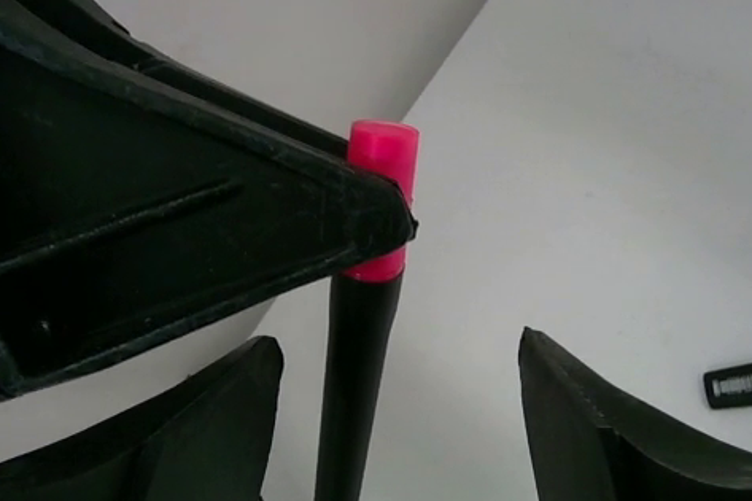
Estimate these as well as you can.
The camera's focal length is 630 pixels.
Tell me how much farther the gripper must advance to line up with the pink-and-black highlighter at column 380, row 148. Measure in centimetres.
Counting only the direction the gripper points, the pink-and-black highlighter at column 380, row 148 is ahead of the jaw tips by 2.4 centimetres.
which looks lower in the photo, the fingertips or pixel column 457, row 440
In the photo, pixel column 457, row 440 appears lower than the fingertips.
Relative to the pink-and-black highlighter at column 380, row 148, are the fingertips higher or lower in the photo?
In the photo, the fingertips appear lower than the pink-and-black highlighter at column 380, row 148.
